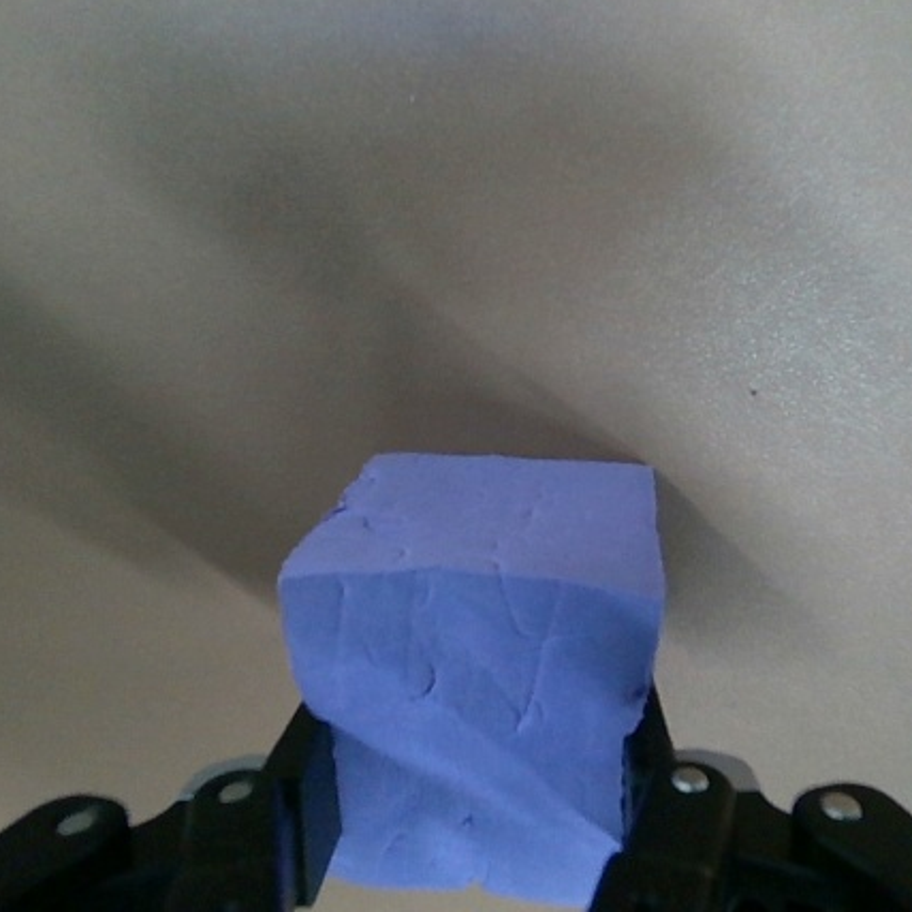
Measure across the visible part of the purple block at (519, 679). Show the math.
Actual size ≈ 5.4 cm
Endpoints: (293, 668), (647, 686)
Apparent size = √((647 - 293)² + (686 - 668)²) = 354 px
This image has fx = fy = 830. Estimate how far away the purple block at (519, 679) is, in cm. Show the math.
Distance = focal length × actual size / apparent size = 830 × 5.4 / 354 = 12.7 cm
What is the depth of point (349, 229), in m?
0.166
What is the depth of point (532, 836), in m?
0.130
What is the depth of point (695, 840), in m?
0.100
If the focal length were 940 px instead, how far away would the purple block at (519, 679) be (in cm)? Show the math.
Distance = focal length × actual size / apparent size = 940 × 5.4 / 354 = 14.3 cm
